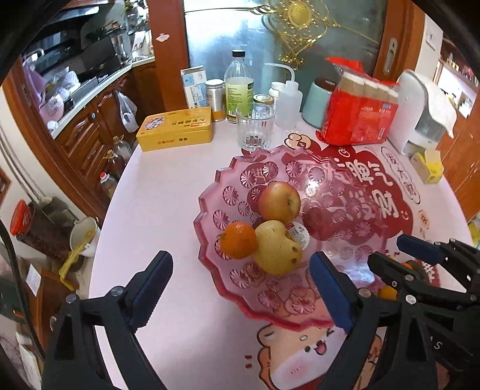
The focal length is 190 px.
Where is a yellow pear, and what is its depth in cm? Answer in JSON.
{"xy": [277, 247], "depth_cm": 20.5}
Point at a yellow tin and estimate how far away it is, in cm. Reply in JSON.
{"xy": [175, 128], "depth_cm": 37.4}
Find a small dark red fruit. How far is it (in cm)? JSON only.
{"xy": [316, 220], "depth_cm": 29.6}
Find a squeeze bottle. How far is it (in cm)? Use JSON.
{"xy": [288, 102], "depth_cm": 39.4}
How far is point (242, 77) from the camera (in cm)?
36.2
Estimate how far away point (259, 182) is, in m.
0.30
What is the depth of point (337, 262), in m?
0.24
